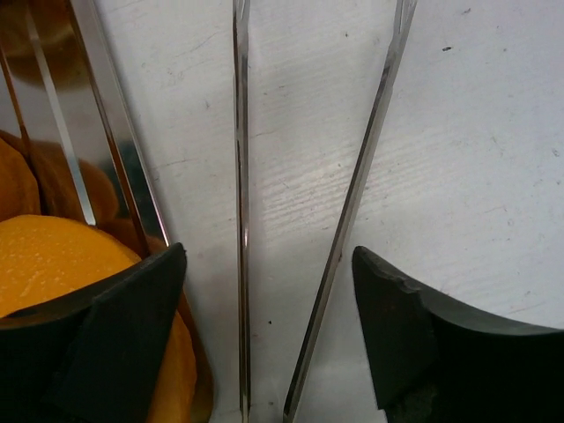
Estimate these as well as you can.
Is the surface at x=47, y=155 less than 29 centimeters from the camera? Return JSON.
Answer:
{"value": true}
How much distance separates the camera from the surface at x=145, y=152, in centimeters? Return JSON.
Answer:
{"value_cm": 18.7}
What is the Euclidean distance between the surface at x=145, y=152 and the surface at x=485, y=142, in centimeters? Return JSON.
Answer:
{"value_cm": 17.5}
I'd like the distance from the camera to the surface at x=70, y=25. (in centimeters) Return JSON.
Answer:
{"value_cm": 19.1}
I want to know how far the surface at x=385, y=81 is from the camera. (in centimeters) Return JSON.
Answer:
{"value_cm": 17.5}
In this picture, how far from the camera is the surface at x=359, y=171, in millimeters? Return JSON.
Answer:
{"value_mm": 175}
